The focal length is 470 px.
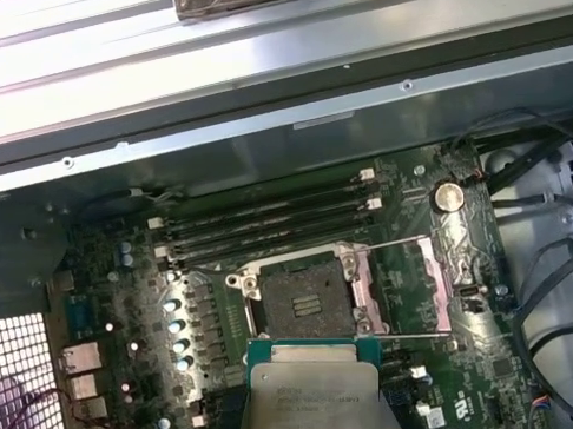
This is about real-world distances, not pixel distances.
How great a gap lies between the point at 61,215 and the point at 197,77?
0.503 ft

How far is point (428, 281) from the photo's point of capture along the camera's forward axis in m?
0.33

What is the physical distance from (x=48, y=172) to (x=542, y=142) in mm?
325

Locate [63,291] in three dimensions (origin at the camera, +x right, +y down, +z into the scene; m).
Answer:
(-0.152, 0.053, 0.316)

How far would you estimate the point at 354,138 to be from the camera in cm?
27.9

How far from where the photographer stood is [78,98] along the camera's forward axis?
36.9 cm

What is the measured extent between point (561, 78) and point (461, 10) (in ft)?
0.51

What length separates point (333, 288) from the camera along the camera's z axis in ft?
1.05

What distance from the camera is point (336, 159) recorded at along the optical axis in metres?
0.33

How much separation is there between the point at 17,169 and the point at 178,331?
16.9 cm

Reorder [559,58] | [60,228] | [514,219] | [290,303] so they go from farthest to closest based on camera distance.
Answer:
[514,219] → [290,303] → [60,228] → [559,58]

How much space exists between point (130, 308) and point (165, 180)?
10.0cm

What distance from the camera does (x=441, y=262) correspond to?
32.6cm

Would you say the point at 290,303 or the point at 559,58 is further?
the point at 290,303

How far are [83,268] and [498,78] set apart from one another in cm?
28.5

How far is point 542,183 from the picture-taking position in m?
0.35

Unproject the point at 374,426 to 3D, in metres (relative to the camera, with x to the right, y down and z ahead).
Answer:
(0.029, 0.070, 0.152)

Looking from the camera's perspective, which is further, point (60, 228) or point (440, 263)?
point (440, 263)

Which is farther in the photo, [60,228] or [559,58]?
[60,228]

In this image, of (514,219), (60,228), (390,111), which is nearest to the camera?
(390,111)

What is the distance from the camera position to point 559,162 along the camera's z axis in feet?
1.13

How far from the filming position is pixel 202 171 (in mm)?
285

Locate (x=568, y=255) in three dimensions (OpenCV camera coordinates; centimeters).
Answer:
(20.5, 3.0, 33.7)
